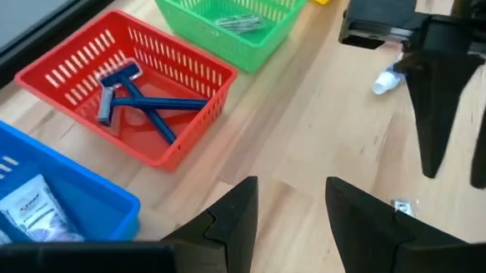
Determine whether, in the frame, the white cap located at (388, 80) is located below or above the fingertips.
Above

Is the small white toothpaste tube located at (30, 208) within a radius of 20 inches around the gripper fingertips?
Yes

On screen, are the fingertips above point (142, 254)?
Yes

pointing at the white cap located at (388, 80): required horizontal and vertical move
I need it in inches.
Right: 4.9 inches, up: 0.8 inches

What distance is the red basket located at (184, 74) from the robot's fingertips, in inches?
About 8.5 inches

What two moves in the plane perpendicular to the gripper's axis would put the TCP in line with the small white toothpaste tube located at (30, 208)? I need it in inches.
Left: 8.1 inches, down: 2.7 inches

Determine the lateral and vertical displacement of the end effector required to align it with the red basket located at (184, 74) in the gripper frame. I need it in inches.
Left: 3.9 inches, up: 1.1 inches

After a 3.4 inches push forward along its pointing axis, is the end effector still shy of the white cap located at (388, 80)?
Yes

